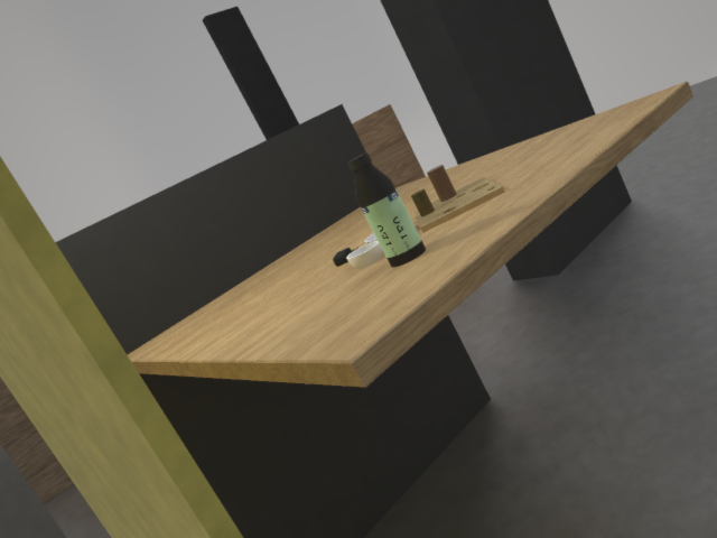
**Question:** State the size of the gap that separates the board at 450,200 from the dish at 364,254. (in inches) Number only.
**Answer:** 2.6

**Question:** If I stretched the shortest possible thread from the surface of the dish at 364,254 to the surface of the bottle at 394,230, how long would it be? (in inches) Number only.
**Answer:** 2.2

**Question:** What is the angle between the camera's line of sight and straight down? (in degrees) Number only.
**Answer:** 79

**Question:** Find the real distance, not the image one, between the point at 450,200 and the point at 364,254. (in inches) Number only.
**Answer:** 8.3

